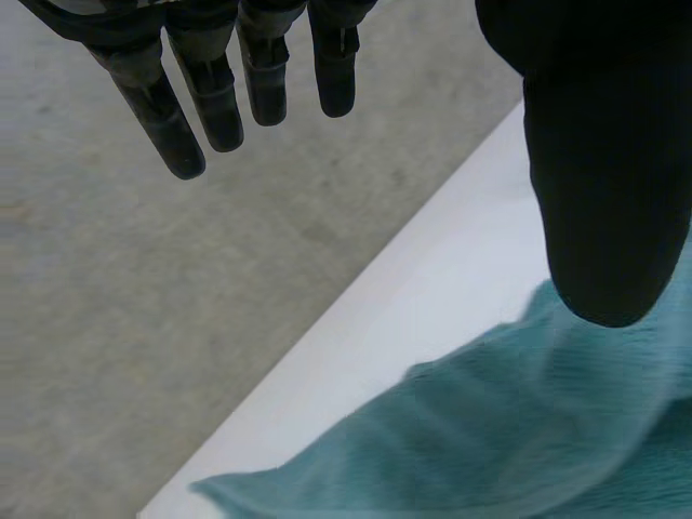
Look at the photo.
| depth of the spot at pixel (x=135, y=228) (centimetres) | 61 |
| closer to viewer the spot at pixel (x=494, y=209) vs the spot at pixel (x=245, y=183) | spot at pixel (x=494, y=209) |
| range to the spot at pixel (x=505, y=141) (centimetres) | 73 |
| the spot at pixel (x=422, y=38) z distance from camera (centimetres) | 78 |
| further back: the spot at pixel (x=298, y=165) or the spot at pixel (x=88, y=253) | spot at pixel (x=298, y=165) |
